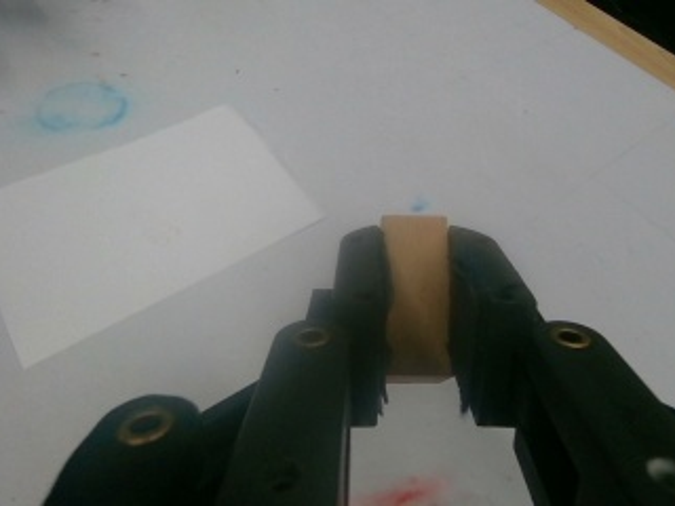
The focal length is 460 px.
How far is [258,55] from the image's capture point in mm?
328

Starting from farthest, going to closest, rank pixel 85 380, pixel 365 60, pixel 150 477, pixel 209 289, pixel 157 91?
1. pixel 365 60
2. pixel 157 91
3. pixel 209 289
4. pixel 85 380
5. pixel 150 477

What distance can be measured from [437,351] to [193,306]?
0.497 feet

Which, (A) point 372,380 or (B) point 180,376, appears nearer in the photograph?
(A) point 372,380

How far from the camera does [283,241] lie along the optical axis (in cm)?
24.0

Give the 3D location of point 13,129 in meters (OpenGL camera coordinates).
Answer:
(-0.180, 0.069, -0.272)

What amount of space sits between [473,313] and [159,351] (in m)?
0.163

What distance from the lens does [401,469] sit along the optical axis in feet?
0.598

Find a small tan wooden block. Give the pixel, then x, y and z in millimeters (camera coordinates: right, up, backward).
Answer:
(416, 289), at (17, -8, -96)

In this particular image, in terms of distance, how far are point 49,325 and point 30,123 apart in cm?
13.5

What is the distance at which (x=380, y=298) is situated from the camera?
0.080 metres

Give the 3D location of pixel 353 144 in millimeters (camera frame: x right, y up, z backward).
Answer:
(10, 67, -284)

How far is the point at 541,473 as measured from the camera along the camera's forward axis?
0.214 ft

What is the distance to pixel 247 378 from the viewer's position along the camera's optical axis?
7.85 inches

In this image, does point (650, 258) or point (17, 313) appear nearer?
point (17, 313)

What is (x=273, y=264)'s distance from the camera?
0.232m

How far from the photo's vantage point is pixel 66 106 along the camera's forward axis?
0.934 ft

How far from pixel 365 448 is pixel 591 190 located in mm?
213
